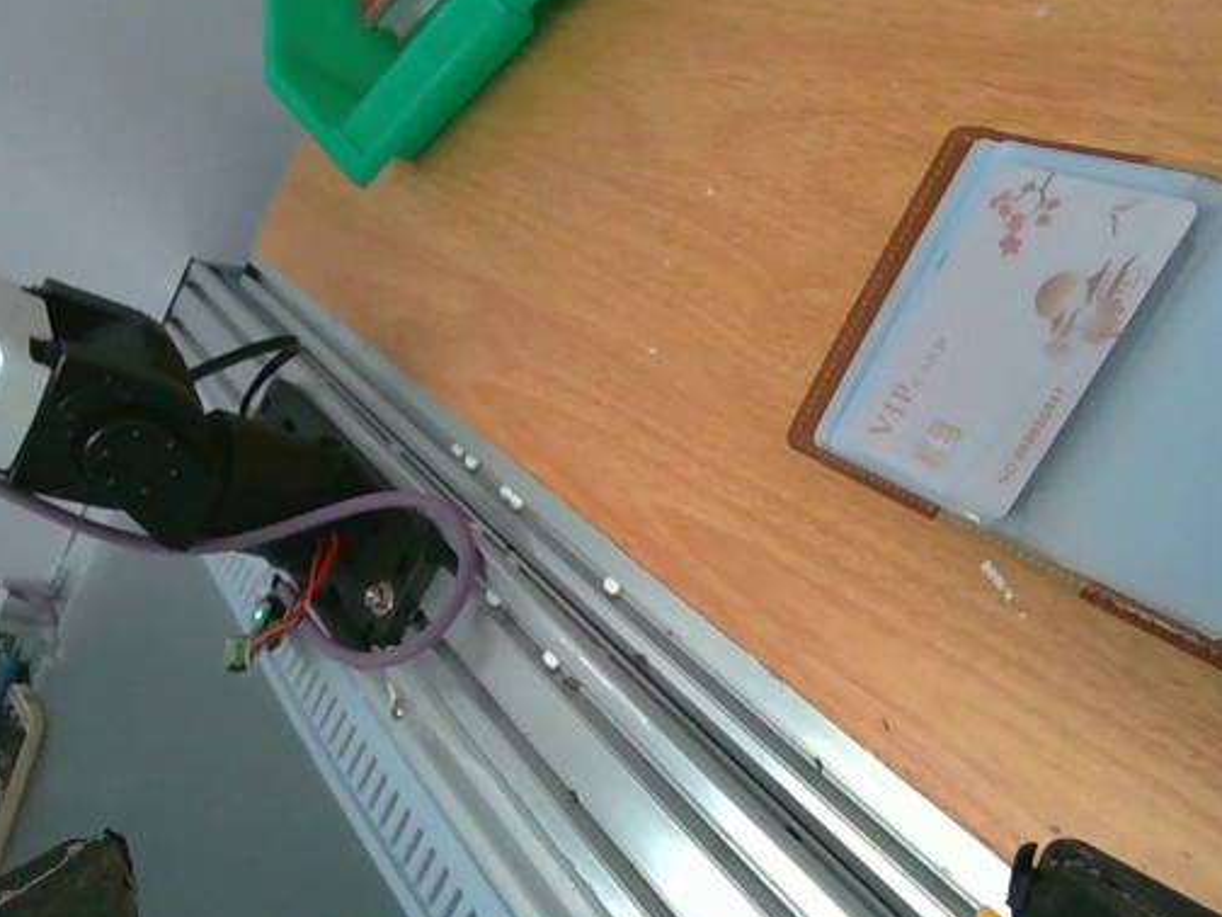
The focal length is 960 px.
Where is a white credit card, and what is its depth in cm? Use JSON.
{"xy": [1004, 335], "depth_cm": 24.6}
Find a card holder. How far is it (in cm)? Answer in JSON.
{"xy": [1118, 522], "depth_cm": 21.1}
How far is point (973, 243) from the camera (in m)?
0.257
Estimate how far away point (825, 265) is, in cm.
30.2
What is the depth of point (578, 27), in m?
0.422
